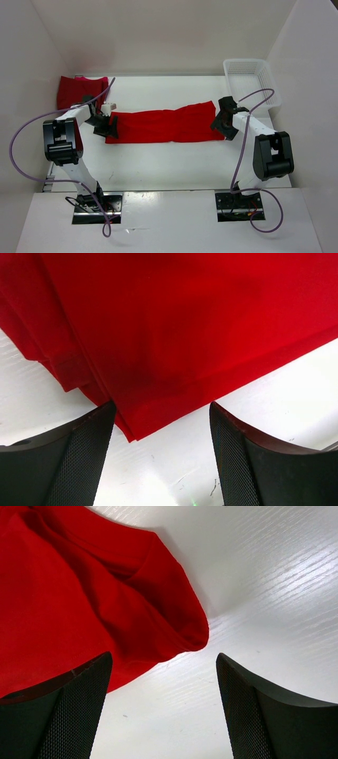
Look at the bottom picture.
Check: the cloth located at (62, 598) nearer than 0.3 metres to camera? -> Yes.
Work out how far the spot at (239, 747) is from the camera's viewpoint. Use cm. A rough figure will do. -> 10 centimetres.
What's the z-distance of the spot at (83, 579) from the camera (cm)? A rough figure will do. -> 16 centimetres.
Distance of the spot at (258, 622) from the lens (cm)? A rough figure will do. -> 17 centimetres.
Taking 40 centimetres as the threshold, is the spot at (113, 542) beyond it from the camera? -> No.
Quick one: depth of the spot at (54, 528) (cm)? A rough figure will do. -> 15 centimetres.
